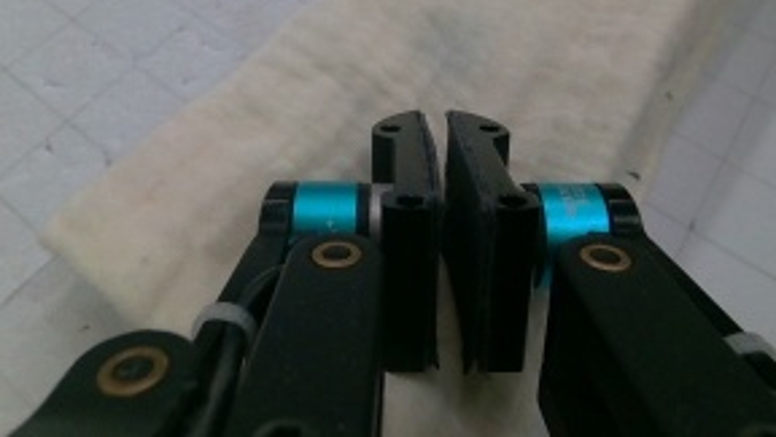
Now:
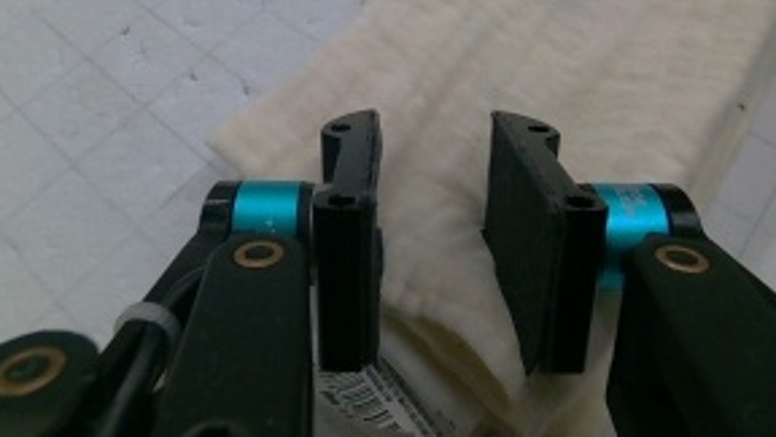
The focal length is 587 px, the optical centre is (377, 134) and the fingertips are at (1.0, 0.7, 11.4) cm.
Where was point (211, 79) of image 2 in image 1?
[69, 150]
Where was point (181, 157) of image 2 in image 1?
[27, 247]
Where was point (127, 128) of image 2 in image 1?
out of view
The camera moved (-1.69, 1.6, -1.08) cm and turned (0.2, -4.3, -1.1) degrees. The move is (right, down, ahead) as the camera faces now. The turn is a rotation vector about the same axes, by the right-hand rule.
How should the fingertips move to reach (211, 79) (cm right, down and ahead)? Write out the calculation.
Same point in image 1: (69, 150)
Lens distortion: small
Without the rotation = (69, 150) rotated by (-0.2, 4.3, 1.1) degrees = (123, 146)
Parallax in x = 123 - 211 = -88 px
Pixels from centre = 123 - 377 = -254 px
Depth = (focal length * move right - pixels from centre * move ahead) / parallax = (587 * (-1.69) - (-254) * (-1.08)) / (-88) = (-992.03 - 274.32) / (-88) = -1266.35 / (-88) = 14.4 cm
Right of the camera = (x - centre x) * depth / focal length = (211 - 377) * 14.4 / 587 = -4.1 cm
Down from the camera = (y - centre y) * depth / focal length = (79 - 134) * 14.4 / 587 = -1.3 cm
Offset = (right, down, depth) - fingertips = (-4.1, -1.3, 14.4) - (1.0, 0.7, 11.4) = (-5.1, -2.0, 3.0) cm
Would closing now pinch that exact spot? no
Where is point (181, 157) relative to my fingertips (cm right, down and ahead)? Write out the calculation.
Same point in image 1: (27, 247)
Lens distortion: small
Without the rotation = (27, 247) rotated by (-0.2, 4.3, 1.1) degrees = (82, 238)
Parallax in x = 82 - 181 = -99 px
Pixels from centre = 82 - 377 = -295 px
Depth = (focal length * move right - pixels from centre * move ahead) / parallax = (587 * (-1.69) - (-295) * (-1.08)) / (-99) = (-992.03 - 318.6) / (-99) = -1310.63 / (-99) = 13.2 cm
Right of the camera = (x - centre x) * depth / focal length = (181 - 377) * 13.2 / 587 = -4.4 cm
Down from the camera = (y - centre y) * depth / focal length = (157 - 134) * 13.2 / 587 = 0.5 cm
Offset = (right, down, depth) - fingertips = (-4.4, 0.5, 13.2) - (1.0, 0.7, 11.4) = (-5.4, -0.2, 1.8) cm
Would closing now pinch that exact spot? no
